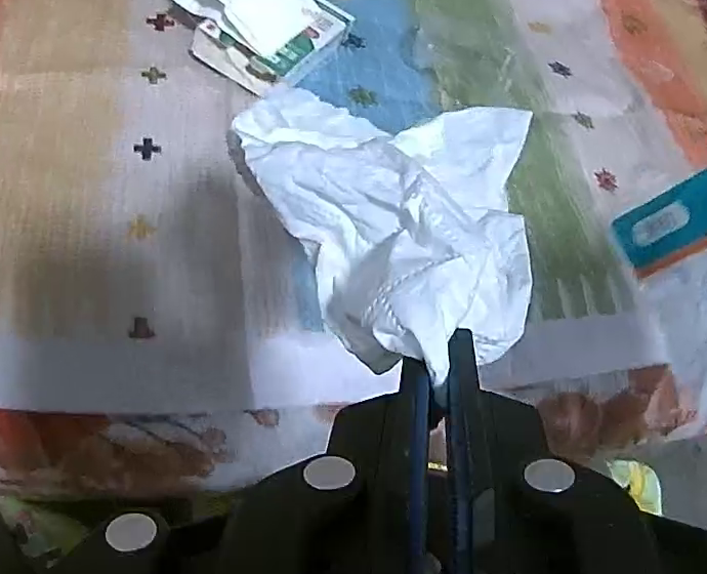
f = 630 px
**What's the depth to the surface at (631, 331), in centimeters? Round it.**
39 cm.

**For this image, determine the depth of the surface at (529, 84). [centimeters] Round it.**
47 cm.

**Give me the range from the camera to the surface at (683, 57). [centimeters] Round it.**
57 cm.

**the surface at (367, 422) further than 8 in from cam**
No.

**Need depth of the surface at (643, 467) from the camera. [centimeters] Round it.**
69 cm.

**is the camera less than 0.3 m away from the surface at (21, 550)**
No.

